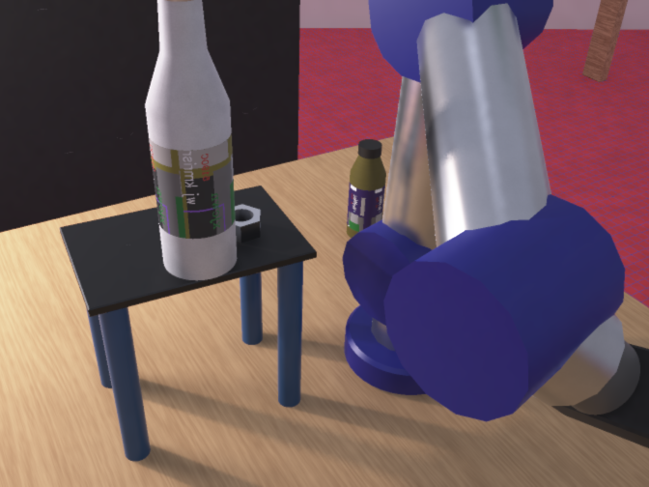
> Under 36 centimetres from the camera, the spot at <601, 475>? Answer in JSON.
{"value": false}
> Under 40 centimetres from the camera, the bottle @ <366, 187>? Answer in JSON.
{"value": false}
> Under 66 centimetres from the camera, the spot at <245, 83>? Answer in JSON.
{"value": false}
> Under 20 centimetres from the camera, the spot at <603, 388>? Answer in JSON.
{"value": false}
> Under 40 centimetres from the camera, the nut @ <247, 223>? Answer in JSON.
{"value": false}
> Under 60 centimetres from the camera, the spot at <626, 427>? Answer in JSON.
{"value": true}
